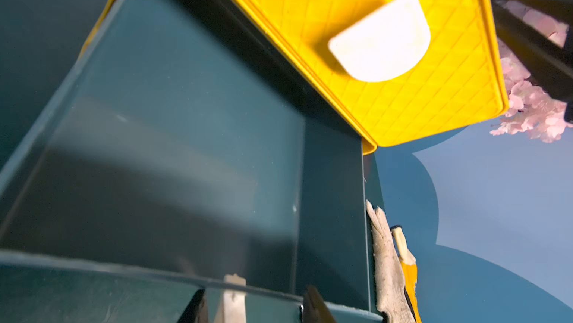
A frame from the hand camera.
finger-to-dark teal pulled-out drawer located at x=329, y=215 gap:
0.11 meters.
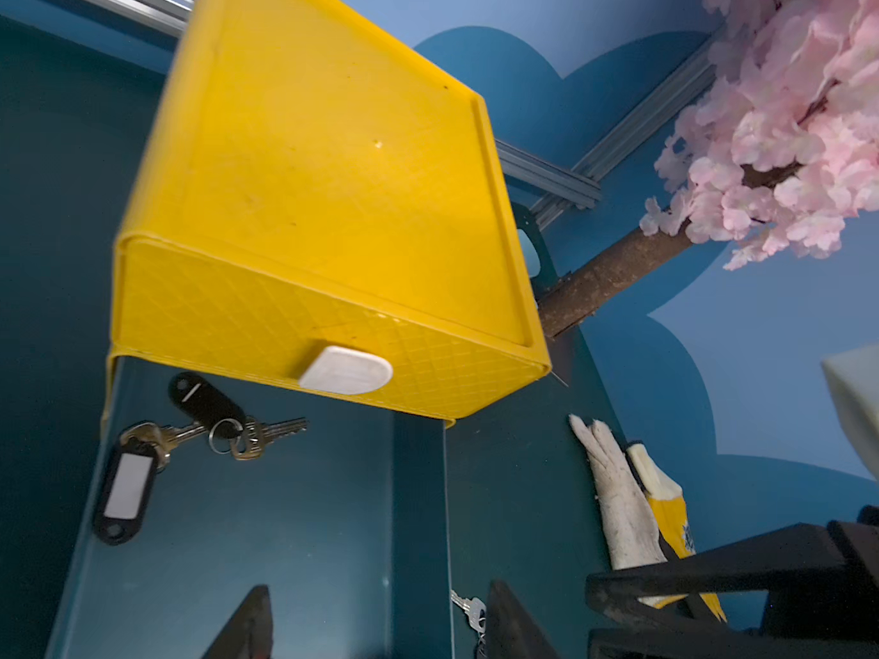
finger-to-open drawer located at x=238, y=539 gap:
0.17 meters.
